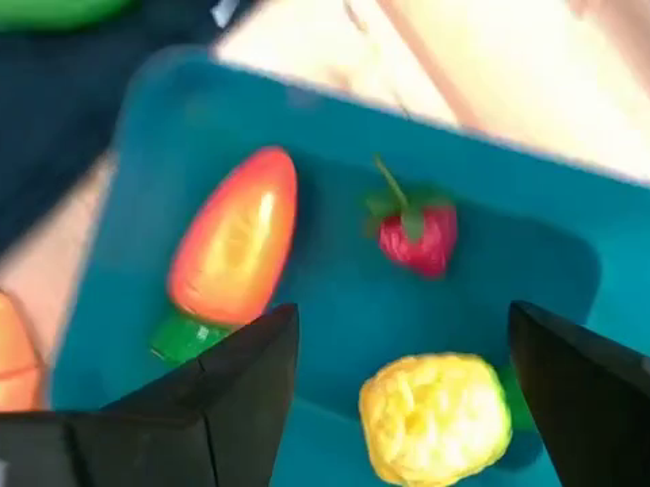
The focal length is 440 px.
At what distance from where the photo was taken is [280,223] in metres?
0.17

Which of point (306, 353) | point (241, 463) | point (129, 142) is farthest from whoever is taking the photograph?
point (306, 353)

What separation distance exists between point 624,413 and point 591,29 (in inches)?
6.87

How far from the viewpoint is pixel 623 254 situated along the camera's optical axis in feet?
0.54

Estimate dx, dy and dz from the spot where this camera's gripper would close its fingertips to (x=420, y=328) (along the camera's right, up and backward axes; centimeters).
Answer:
(2.0, -1.8, -7.9)

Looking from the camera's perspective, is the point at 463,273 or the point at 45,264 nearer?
the point at 463,273

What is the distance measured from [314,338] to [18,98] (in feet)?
0.57

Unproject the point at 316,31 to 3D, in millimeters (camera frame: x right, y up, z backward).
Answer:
(-3, 94, -196)

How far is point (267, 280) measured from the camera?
0.17m

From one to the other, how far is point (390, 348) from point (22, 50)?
0.21 metres

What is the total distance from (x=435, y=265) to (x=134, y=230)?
108 mm

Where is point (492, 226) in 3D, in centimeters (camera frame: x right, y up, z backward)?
(7.2, 0.7, -18.3)

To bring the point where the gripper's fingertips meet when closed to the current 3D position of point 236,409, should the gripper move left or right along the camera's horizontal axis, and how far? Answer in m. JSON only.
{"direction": "left", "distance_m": 0.035}

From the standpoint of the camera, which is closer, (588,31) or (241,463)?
(241,463)

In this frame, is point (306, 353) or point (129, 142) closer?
point (129, 142)

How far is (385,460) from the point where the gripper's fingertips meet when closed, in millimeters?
61

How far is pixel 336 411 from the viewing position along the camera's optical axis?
195 mm

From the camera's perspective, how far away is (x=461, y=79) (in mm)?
184

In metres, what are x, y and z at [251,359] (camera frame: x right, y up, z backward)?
(-0.012, -0.020, -0.076)

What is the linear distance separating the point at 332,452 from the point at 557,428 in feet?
0.44

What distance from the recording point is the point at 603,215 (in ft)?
0.48

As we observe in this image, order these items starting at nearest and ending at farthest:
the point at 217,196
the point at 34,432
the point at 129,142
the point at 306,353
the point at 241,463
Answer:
1. the point at 34,432
2. the point at 241,463
3. the point at 129,142
4. the point at 217,196
5. the point at 306,353

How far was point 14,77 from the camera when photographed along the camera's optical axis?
0.21 metres

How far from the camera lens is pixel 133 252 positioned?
0.16m

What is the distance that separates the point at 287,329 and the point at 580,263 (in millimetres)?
143

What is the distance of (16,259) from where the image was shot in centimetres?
22.4

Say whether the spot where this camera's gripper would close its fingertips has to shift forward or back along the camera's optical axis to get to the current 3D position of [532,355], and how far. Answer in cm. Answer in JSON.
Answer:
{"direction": "back", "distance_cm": 2.0}
